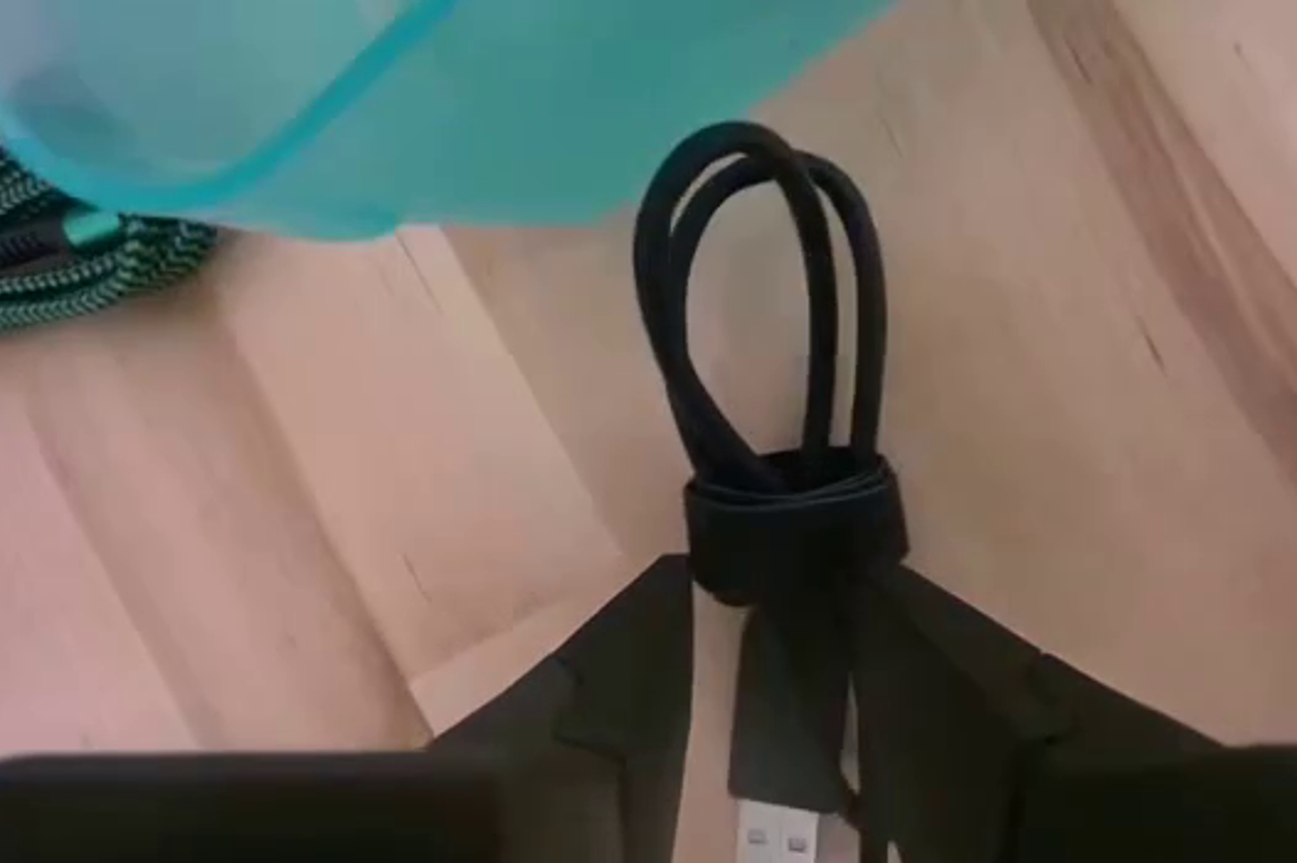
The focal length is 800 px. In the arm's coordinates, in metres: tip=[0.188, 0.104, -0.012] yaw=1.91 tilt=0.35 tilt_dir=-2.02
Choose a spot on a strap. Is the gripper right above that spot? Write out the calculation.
Strap: pixel (790, 523)
Where the gripper would land: (781, 584)
Error right in the picture ≈ 0.003 m
Error up in the picture ≈ 0.012 m
Picture right, in the arm's axes = (cos(yaw), sin(yaw)) = (cos(1.91), sin(1.91)) = (-0.333, 0.943)
Picture up, in the arm's axes = (-sin(yaw), cos(yaw)) = (-0.943, -0.333)
Move = error right × picture right + error up × picture up = 0.003 × (-0.333, 0.943) + 0.012 × (-0.943, -0.333) = (-0.012, -0.001) m
Goal = tip + move = (0.188, 0.104) + (-0.012, -0.001) = (0.176, 0.103) m
Distance to move = √((-0.012)² + (-0.001)²) = 0.012 m
Lined up (within 0.02 m)? 0.012 < 0.02, so yes
